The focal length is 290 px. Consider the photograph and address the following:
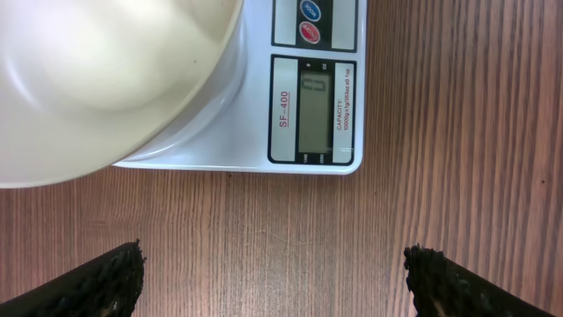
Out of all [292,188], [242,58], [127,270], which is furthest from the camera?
[292,188]

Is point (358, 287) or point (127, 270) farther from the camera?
point (358, 287)

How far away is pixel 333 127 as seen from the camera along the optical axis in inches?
7.18

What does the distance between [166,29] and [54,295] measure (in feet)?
0.47

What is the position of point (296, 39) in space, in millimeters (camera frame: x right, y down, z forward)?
(9, -75, 180)

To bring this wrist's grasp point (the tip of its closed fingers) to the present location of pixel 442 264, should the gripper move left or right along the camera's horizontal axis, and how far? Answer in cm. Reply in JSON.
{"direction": "right", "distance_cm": 4.7}

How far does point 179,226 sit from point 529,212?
24.8cm

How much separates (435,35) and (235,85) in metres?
0.15

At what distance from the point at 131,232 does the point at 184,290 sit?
0.182 ft

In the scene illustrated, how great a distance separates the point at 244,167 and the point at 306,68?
74mm

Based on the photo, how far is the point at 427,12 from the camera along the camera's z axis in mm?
200

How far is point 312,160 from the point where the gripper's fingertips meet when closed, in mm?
94

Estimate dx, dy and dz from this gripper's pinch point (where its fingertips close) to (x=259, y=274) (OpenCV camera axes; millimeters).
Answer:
(-15, 47, 105)

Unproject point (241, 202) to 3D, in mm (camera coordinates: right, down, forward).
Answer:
(-29, 31, 200)

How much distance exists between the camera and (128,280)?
0.09 meters

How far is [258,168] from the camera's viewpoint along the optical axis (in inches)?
7.01

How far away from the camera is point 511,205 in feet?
0.66

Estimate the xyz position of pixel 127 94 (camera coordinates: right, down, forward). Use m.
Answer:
(-0.088, -0.037, 0.162)

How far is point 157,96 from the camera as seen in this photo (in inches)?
6.38

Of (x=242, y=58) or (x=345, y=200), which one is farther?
(x=345, y=200)

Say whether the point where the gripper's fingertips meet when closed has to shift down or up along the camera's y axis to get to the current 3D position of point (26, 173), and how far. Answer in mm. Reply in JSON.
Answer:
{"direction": "up", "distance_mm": 29}

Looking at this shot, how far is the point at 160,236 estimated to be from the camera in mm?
200

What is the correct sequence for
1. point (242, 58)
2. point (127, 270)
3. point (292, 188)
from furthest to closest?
point (292, 188) > point (242, 58) > point (127, 270)

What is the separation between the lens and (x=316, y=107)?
181 millimetres

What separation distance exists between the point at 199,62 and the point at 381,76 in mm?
123

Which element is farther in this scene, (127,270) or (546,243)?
(546,243)

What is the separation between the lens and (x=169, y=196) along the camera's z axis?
200 millimetres
